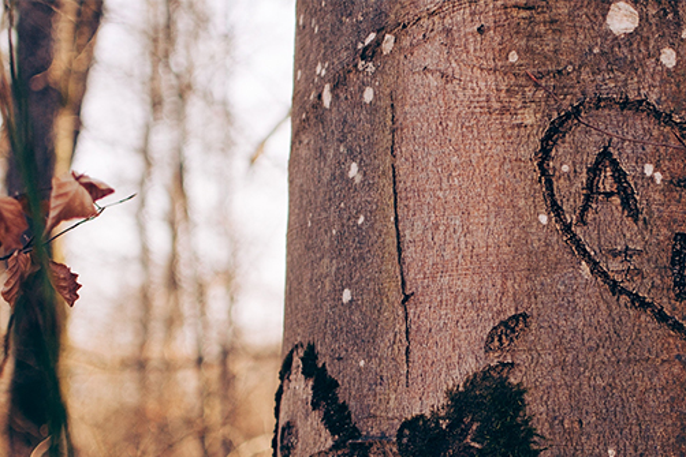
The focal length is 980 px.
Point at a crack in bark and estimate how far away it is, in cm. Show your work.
Location: (399, 246)
Opposite edges: (390, 102), (406, 386)
Size in pixels = √((406 - 390)² + (386 - 102)²) = 284 px
Physical size ≈ 17.6 cm
Distance from the camera = focal length × physical size / size in pixels = 980 × 17.6 / 284 = 60.7 cm
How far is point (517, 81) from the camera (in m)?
0.598
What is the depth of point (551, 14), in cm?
60.2
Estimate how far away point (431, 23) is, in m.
0.628
